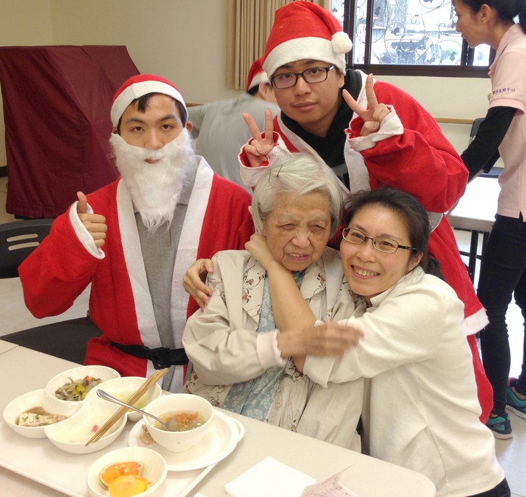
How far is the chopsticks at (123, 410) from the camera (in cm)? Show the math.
Endpoints: (86, 445), (164, 368)
True span ≈ 24.3 cm
Span in the image = √((164 - 86)² + (445 - 368)²) = 110 px
Focal length ≈ 540 px
Depth = focal length · true span / span in the image = 540 · 24.3 / 110 = 119.3 cm
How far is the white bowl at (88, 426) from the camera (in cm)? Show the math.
Endpoints: (55, 445), (116, 406)
True span ≈ 15.5 cm
Span in the image = √((116 - 55)² + (445 - 406)²) = 72 px
Depth = focal length · true span / span in the image = 540 · 15.5 / 72 = 116.2 cm
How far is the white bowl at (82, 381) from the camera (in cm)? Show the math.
Endpoints: (45, 389), (119, 375)
True span ≈ 18.9 cm
Span in the image = √((119 - 45)² + (389 - 375)²) = 75 px
Depth = focal length · true span / span in the image = 540 · 18.9 / 75 = 136.1 cm
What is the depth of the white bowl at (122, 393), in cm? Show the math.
Endpoints: (84, 401), (162, 391)
True span ≈ 18.5 cm
Span in the image = √((162 - 84)² + (401 - 391)²) = 79 px
Depth = focal length · true span / span in the image = 540 · 18.5 / 79 = 126.5 cm
